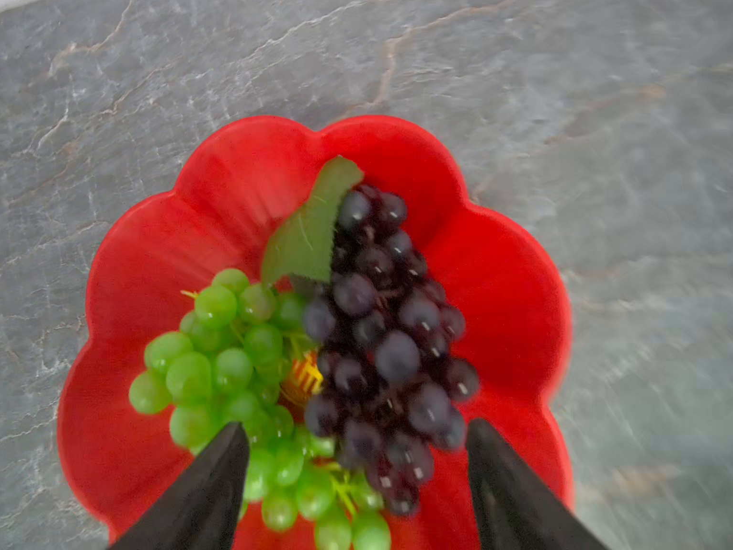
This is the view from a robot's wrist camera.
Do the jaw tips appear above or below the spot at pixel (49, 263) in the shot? below
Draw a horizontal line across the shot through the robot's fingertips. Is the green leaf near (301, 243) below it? no
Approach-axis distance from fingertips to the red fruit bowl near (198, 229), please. 12.6 cm
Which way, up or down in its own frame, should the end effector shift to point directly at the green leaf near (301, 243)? up
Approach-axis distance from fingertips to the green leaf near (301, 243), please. 7.5 cm
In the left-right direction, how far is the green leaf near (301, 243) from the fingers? 2.0 cm to the left
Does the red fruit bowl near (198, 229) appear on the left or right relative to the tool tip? left
